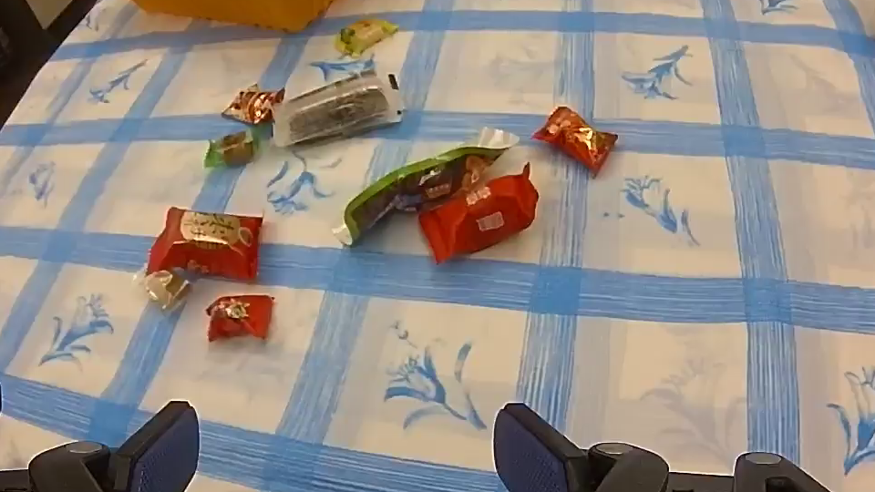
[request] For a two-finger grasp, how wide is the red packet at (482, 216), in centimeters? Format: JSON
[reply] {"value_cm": 3.0}
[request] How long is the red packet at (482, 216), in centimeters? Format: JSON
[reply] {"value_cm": 6.5}
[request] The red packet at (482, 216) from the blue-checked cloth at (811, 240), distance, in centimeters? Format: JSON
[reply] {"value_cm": 18.7}
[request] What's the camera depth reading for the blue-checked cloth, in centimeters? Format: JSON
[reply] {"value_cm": 31.0}
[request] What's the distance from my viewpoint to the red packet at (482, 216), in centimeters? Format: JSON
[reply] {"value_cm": 34.8}
